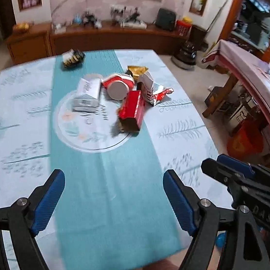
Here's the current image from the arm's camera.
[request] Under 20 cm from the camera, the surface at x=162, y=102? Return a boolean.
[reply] False
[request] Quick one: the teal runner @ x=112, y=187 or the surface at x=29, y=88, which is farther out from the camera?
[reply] The surface at x=29, y=88 lies farther out.
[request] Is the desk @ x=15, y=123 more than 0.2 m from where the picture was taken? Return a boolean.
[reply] True
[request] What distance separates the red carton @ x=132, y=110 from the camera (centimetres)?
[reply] 32.1 cm or so.
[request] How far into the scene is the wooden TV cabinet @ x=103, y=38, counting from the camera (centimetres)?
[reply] Its depth is about 141.2 cm.
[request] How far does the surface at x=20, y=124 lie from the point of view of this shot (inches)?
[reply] Around 11.5 in.
